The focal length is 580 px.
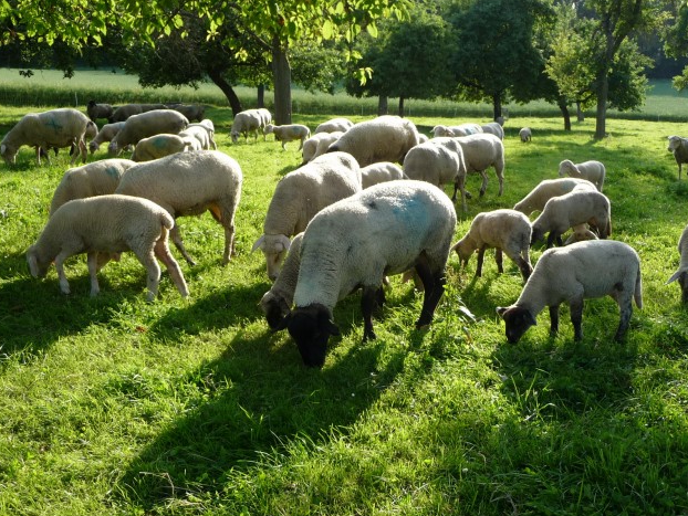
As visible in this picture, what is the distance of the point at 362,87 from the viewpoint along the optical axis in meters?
40.8

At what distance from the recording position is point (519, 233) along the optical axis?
25.6ft

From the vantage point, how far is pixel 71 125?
15.5 meters

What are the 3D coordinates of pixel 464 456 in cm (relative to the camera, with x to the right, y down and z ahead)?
(83, 137, 395)

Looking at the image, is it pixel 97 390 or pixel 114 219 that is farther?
pixel 114 219

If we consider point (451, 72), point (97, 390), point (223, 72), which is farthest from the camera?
point (451, 72)

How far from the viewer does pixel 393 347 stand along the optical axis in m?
5.84

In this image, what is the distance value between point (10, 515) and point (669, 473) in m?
4.20

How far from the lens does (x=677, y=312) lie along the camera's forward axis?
6714mm

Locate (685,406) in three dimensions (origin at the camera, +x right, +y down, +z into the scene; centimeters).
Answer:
(282, 122, 469)

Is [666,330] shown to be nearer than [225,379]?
No

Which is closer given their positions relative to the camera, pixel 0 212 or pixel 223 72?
pixel 0 212

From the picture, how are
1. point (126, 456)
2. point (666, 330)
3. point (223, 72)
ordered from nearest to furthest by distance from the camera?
point (126, 456), point (666, 330), point (223, 72)

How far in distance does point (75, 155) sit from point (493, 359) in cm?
1474

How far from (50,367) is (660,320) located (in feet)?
21.0

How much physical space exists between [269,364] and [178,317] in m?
1.53

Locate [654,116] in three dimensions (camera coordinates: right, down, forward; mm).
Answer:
(31924, -14561, 58616)

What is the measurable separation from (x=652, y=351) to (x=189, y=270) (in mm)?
5775

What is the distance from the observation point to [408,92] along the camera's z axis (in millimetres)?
38914

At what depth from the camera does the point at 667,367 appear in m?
5.34

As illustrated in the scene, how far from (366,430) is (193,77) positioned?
32.7 m

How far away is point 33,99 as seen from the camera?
4156cm

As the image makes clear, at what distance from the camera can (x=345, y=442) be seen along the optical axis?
14.0 feet
